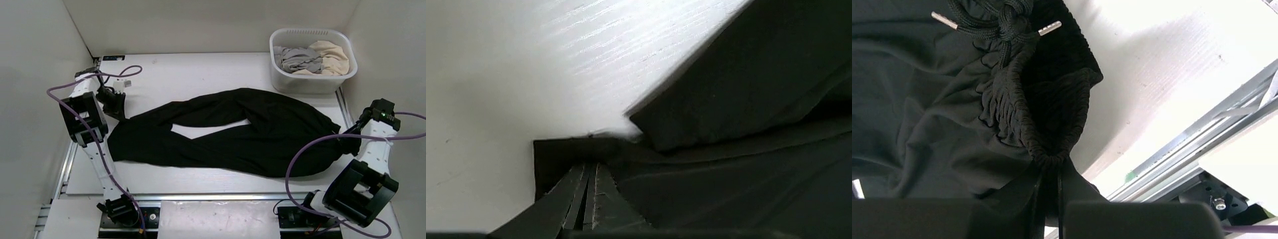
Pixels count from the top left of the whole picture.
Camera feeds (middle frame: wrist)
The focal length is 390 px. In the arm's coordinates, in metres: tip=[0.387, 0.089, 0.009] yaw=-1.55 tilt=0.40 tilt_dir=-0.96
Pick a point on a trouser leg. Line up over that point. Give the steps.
Trouser leg: pixel (567, 157)
Where the gripper would land: (589, 169)
Gap right in the image ≈ -0.009 m
Gap up in the image ≈ 0.012 m
Image right, in the arm's axes = (cos(yaw), sin(yaw)) = (cos(-1.55), sin(-1.55)) = (0.021, -1.000)
Image up, in the arm's axes = (-sin(yaw), cos(yaw)) = (1.000, 0.021)
Move = gap right × image right + gap up × image up = -0.009 × (0.021, -1.000) + 0.012 × (1.000, 0.021) = (0.012, 0.009) m
Goal = tip + move = (0.387, 0.089) + (0.012, 0.009) = (0.399, 0.098) m
Distance to move = √(0.012² + 0.009²) = 0.015 m
Already lined up (within 0.02 m)? 0.015 < 0.02, so yes
